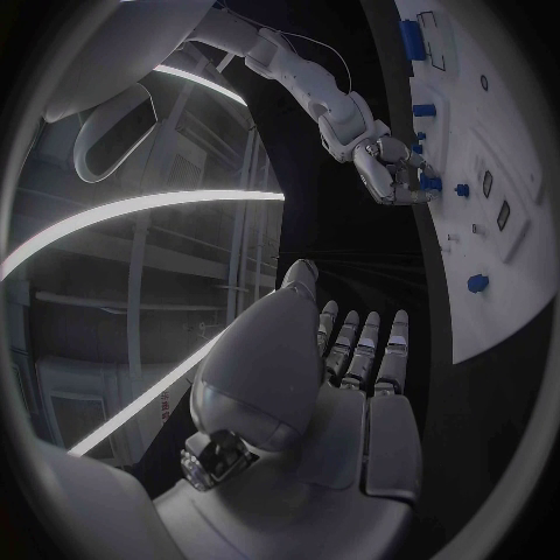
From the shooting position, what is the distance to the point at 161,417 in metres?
1.654

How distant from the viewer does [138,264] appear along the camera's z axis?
137.2 centimetres

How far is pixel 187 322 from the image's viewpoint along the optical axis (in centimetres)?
220.6

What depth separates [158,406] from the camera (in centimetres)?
164.2

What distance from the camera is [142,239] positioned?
1411mm

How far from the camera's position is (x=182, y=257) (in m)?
1.934

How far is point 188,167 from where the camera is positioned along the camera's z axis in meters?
2.048

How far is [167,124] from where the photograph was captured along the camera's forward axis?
5.176ft

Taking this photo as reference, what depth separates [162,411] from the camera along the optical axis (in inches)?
66.54
